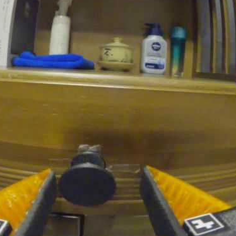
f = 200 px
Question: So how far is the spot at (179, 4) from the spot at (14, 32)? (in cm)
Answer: 42.5 cm

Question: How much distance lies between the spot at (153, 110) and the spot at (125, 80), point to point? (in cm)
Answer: 3.3 cm

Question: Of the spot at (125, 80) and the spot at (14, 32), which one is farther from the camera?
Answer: The spot at (14, 32)

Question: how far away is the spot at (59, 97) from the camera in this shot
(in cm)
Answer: 14.2 cm

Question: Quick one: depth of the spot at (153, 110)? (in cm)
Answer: 15.3 cm

